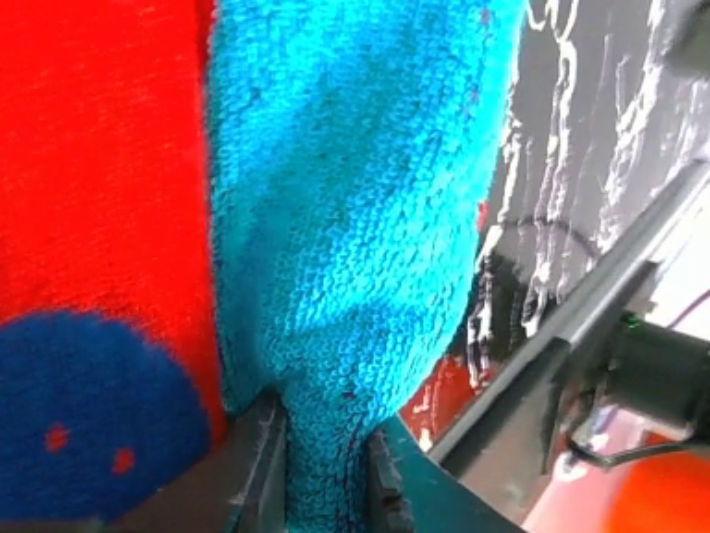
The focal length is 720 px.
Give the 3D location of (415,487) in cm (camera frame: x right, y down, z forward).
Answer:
(0.8, 2.9, 9.3)

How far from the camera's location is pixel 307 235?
122mm

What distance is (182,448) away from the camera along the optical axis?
14.6 centimetres

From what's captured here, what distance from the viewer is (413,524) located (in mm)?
81

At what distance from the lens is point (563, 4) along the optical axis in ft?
0.910

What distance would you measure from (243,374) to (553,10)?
0.662 feet

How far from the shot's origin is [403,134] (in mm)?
123

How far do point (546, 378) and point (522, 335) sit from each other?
0.051 m

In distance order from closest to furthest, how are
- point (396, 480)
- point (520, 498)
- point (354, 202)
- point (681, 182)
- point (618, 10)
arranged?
1. point (396, 480)
2. point (354, 202)
3. point (618, 10)
4. point (520, 498)
5. point (681, 182)

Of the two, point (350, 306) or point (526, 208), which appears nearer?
point (350, 306)

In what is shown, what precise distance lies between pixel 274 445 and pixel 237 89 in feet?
0.189

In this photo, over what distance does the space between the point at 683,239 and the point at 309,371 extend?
0.606 m

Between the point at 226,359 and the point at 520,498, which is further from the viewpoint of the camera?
the point at 520,498

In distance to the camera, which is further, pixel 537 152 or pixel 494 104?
pixel 537 152

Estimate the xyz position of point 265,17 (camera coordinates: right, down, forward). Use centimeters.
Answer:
(-1.4, -3.9, 11.6)

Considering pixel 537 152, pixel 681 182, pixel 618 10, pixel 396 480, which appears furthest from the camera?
pixel 681 182

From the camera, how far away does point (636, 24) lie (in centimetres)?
36.2

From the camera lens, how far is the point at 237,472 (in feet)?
0.318

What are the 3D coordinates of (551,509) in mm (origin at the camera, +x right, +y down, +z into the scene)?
(144, 177, 516)

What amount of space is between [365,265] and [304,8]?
0.042 metres

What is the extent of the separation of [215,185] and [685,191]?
571mm

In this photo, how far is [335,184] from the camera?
0.123 m

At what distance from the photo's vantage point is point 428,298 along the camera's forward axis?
13.0 centimetres
